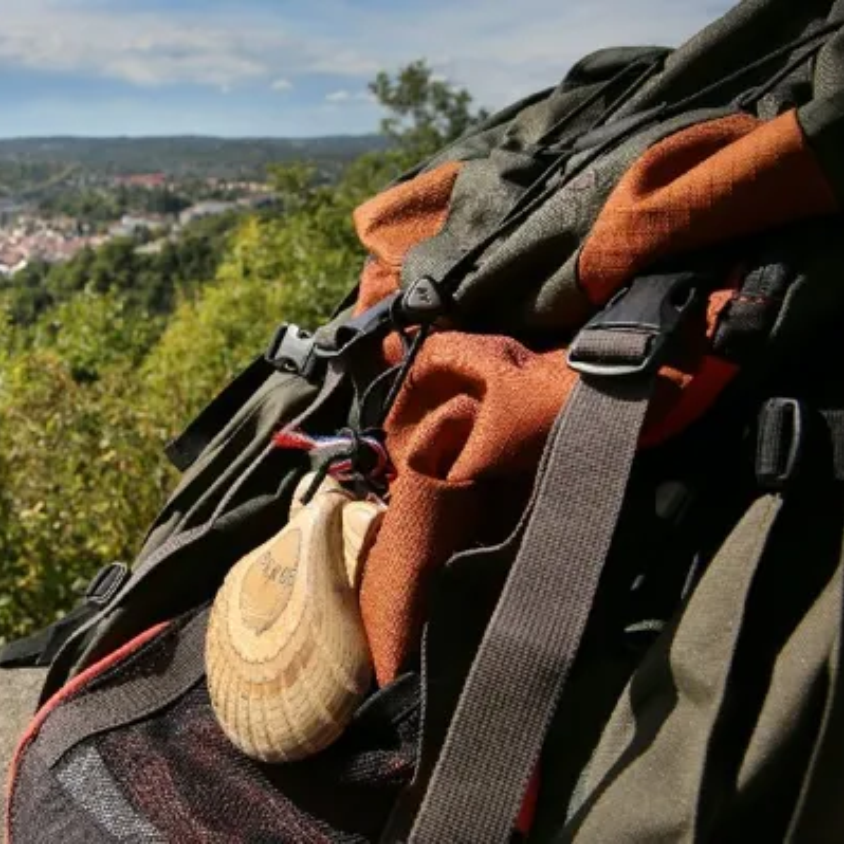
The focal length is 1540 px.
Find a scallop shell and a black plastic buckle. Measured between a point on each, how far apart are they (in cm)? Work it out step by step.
Scallop shell: at (292, 633), depth ≈ 61.4 cm
Black plastic buckle: at (637, 326), depth ≈ 55.5 cm
Gap in the image plane ≈ 17.0 cm
Depth gap = 61.4 − 55.5 = 5.9 cm
Straight-line distance = √(gap in the image plane² + depth gap²) = √(17.0² + 5.9²) = 18.0 cm
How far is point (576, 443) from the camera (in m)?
0.550
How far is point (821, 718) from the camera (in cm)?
51.2
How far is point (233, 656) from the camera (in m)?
0.637
